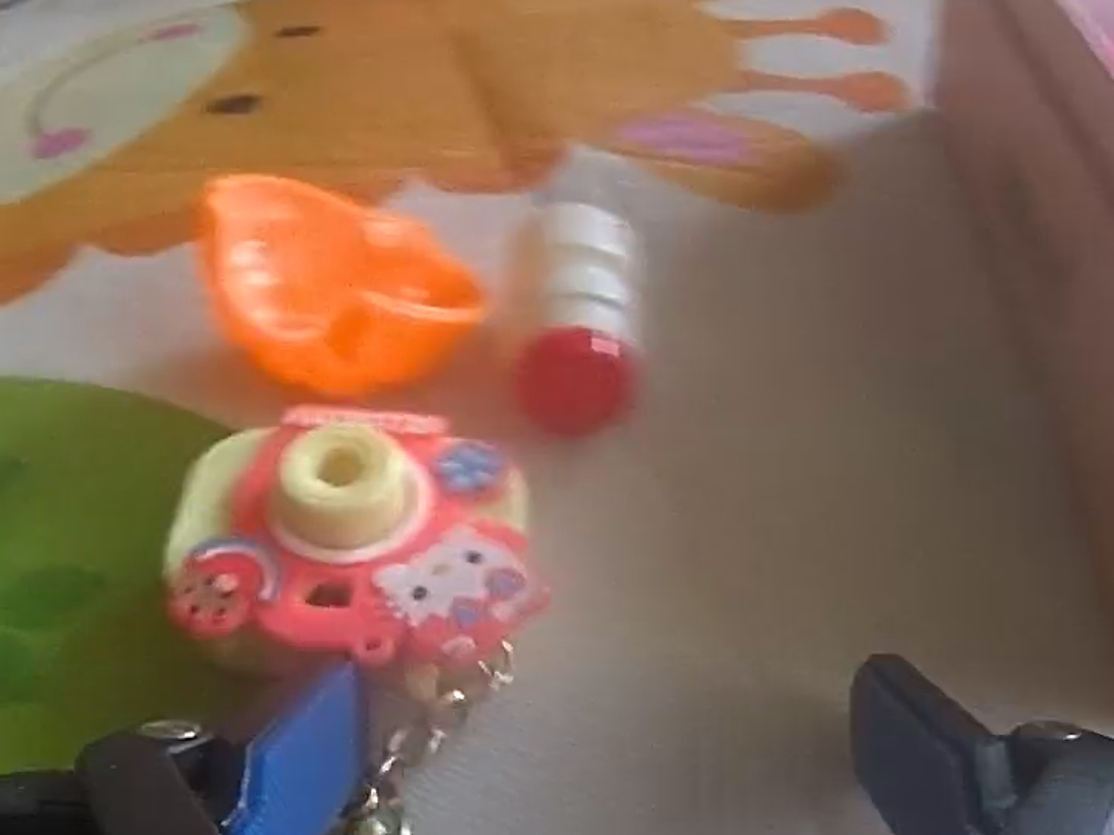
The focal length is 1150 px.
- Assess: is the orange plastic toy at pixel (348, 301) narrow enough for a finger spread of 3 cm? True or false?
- False.
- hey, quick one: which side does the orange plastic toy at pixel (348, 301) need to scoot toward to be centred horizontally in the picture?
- Right.
